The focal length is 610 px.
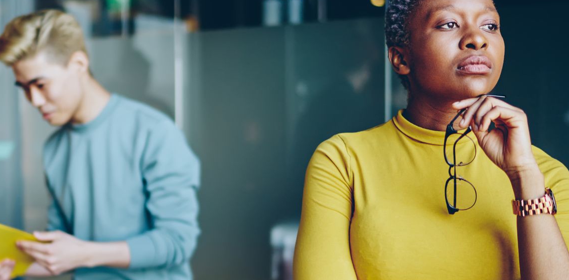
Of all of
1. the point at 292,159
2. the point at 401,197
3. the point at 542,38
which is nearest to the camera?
the point at 401,197

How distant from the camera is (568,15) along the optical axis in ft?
7.01

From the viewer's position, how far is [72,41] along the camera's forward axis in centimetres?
246

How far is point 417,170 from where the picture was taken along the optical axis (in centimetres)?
151

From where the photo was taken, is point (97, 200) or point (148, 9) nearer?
point (97, 200)

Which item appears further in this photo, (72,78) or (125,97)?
(125,97)

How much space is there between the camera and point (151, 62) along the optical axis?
10.9 ft

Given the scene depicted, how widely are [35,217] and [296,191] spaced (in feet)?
5.12

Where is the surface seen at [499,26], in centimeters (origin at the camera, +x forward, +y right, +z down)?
(153, 54, -29)

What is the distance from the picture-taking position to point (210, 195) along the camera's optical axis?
3109mm

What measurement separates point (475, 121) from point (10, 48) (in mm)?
1877

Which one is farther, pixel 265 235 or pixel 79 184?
pixel 265 235

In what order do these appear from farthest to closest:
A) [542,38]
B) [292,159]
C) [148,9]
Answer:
[148,9], [292,159], [542,38]

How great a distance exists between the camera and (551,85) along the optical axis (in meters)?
2.11

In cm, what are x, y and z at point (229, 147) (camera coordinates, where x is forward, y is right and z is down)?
(314, -28, 4)

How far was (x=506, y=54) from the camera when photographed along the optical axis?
1968 mm

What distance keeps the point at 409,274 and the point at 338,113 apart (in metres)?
1.31

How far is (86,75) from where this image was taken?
2479 mm

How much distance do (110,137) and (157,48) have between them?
1.06 meters

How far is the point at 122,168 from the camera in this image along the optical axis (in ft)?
7.87

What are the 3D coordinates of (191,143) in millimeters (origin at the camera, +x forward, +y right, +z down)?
(3136, -472, 17)

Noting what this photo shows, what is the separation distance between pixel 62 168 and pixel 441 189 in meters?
1.65

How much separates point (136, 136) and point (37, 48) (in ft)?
1.67
